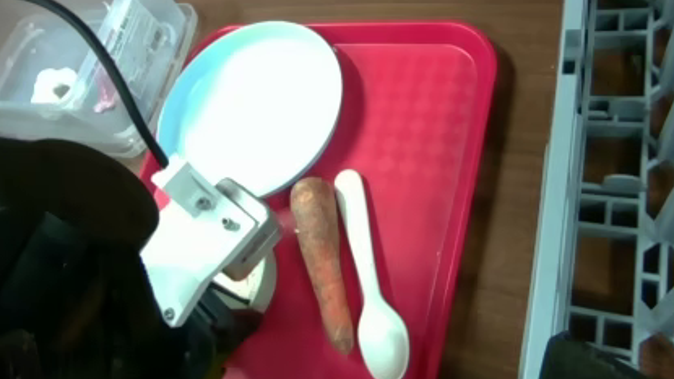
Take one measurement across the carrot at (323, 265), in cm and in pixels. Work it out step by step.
Physical size ≈ 12.3 cm
Edge pixels: (309, 177), (337, 351)
Size in the image = √((337 - 309)² + (351 - 177)²) = 176 px
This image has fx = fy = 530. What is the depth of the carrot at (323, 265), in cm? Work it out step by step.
Distance from the camera = focal length · physical size / size in the image = 530 · 12.3 / 176 = 37.0 cm
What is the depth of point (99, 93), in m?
0.479
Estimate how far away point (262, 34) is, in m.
0.504
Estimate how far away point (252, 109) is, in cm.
48.7
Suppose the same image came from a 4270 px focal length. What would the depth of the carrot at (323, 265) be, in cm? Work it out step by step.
Distance from the camera = focal length · physical size / size in the image = 4270 · 12.3 / 176 = 298.4 cm
